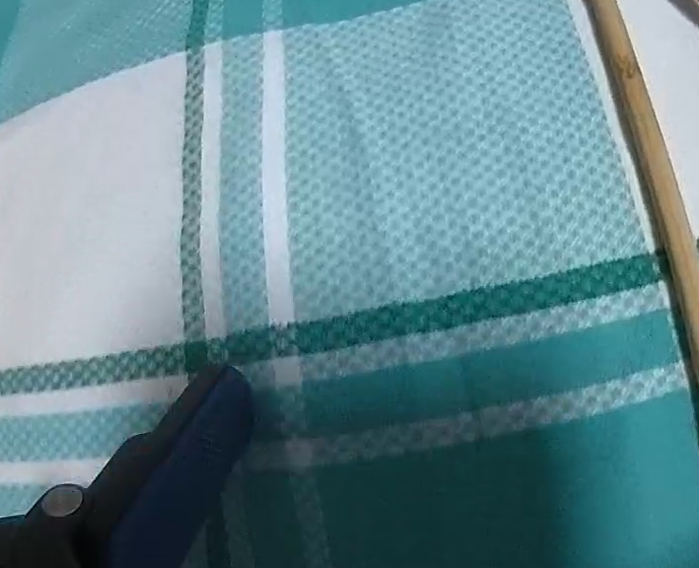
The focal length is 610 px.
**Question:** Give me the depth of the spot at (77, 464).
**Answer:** 12.7 cm.

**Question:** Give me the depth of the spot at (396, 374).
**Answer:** 11.5 cm.

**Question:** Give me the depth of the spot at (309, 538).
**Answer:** 11.1 cm.

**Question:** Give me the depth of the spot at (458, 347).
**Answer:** 11.4 cm.

